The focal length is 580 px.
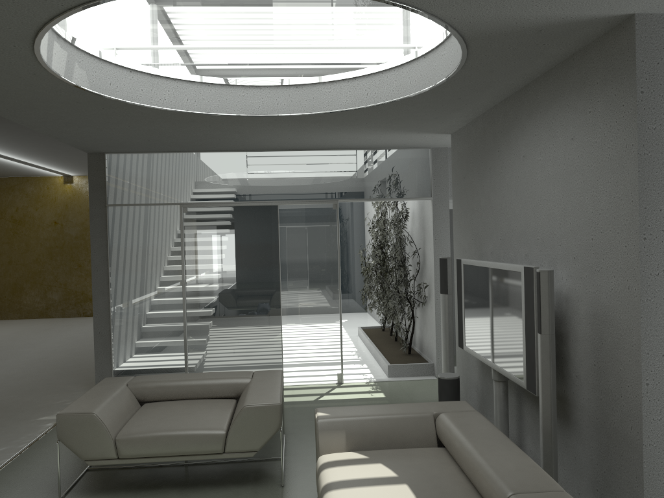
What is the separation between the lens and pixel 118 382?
4.56 m

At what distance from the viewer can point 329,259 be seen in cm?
660

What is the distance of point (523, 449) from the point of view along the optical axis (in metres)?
4.23

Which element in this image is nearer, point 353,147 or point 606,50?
point 606,50

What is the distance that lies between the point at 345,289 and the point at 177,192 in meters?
6.81

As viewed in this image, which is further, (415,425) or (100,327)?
(100,327)

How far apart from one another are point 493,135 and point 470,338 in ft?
5.44

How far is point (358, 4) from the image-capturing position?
321cm

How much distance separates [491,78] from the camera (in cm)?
381

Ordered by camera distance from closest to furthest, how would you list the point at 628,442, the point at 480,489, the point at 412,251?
the point at 480,489 → the point at 628,442 → the point at 412,251

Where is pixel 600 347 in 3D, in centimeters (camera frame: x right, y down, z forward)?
(146, 54, 313)

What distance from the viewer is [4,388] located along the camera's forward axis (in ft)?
22.4

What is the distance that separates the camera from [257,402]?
153 inches

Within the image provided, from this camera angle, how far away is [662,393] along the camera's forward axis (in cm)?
277

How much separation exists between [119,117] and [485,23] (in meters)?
3.10

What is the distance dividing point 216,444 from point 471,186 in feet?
10.3

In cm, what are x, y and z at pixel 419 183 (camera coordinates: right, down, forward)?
(102, -76, 670)

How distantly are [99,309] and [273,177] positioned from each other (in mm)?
2455

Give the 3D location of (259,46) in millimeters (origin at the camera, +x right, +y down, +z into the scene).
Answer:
(-490, -1360, 3859)

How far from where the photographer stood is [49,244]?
13.3 meters

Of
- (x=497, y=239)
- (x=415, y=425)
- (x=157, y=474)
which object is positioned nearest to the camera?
(x=415, y=425)

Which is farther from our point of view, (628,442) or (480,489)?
(628,442)

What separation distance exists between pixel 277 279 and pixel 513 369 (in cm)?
334
